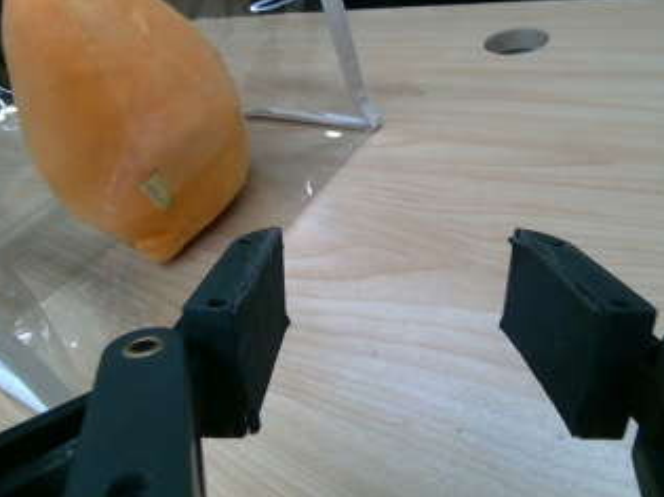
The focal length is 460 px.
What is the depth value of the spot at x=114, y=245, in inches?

11.6 in

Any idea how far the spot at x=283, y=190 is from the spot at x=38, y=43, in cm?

13.9 cm

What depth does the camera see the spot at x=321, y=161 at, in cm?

30.3 cm

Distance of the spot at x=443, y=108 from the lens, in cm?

31.2 cm

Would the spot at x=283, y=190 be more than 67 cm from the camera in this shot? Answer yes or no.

no

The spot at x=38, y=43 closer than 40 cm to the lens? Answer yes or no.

yes

